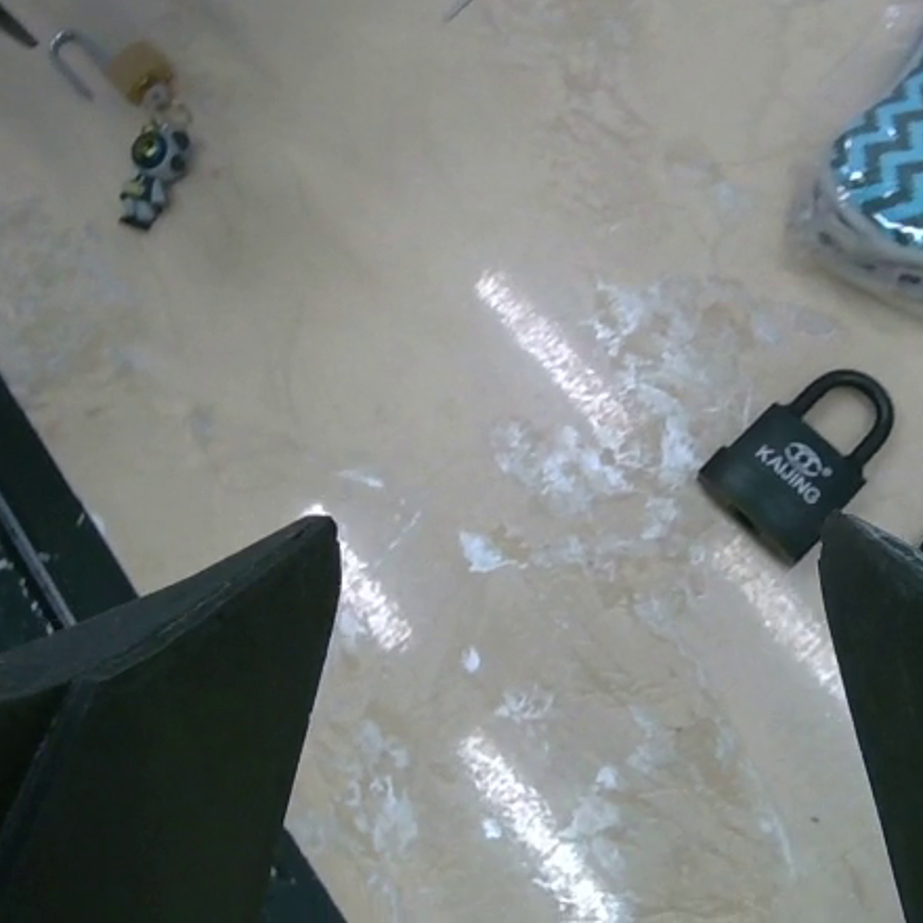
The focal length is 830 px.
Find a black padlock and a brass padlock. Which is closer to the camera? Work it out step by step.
Black padlock: pixel (781, 481), depth ≈ 34.6 cm
Brass padlock: pixel (137, 72), depth ≈ 46.1 cm
Depths: 34.6 < 46.1
Closer to the camera: black padlock
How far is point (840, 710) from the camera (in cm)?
34.4
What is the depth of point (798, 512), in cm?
34.2
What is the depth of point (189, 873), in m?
0.093
